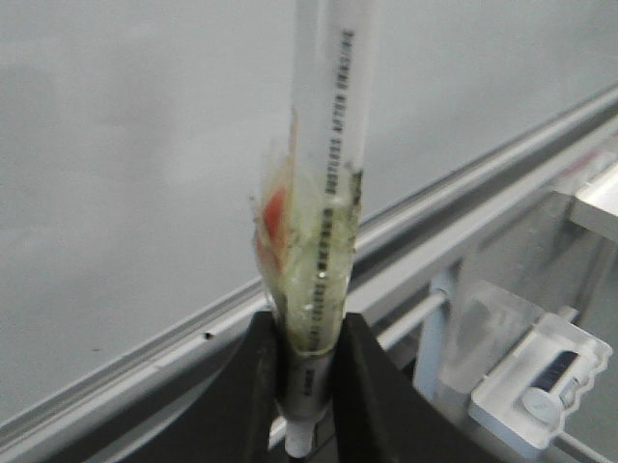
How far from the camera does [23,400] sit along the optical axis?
0.131 metres

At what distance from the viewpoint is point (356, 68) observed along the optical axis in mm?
73

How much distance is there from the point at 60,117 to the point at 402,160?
0.151 m

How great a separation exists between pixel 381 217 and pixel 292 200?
5.96 inches

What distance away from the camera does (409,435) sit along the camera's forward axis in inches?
2.66

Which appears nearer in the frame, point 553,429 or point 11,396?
point 11,396

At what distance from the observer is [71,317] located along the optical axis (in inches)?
5.19

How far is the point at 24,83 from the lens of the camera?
10.2 cm

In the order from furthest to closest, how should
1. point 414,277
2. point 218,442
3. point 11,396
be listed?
1. point 414,277
2. point 11,396
3. point 218,442

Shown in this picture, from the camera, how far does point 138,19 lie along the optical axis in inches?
4.45

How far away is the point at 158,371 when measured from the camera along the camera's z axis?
0.158 m

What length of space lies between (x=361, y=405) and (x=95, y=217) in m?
0.086

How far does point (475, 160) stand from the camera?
0.926 feet

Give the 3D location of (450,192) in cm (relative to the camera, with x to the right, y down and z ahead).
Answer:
(7.7, -1.1, 26.2)

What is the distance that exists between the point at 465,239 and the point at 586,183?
276 mm

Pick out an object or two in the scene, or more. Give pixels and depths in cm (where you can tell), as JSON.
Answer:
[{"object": "clear plastic holder", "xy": [541, 377]}, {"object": "white marker pen", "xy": [328, 145], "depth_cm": 7.8}]

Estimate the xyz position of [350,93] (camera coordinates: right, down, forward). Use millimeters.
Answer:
(6, -19, 75)

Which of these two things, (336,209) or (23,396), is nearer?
(336,209)
